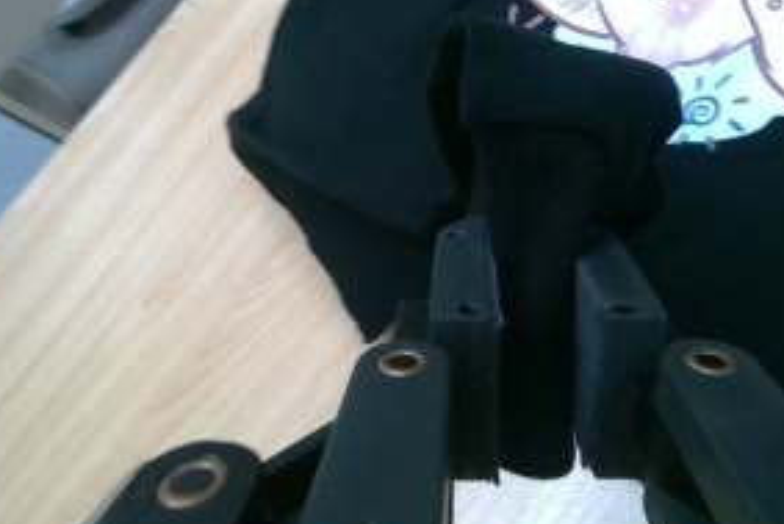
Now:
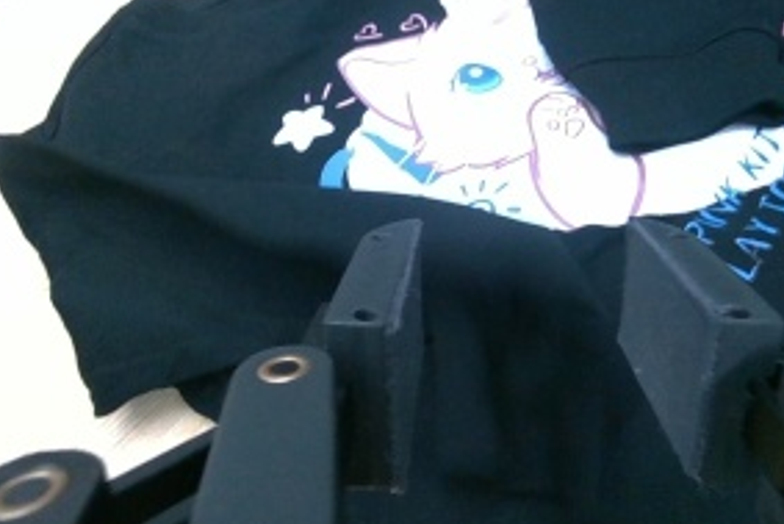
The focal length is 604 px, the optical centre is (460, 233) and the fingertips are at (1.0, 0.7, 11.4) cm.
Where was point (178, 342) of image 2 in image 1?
[416, 271]
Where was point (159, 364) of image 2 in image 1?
[404, 293]
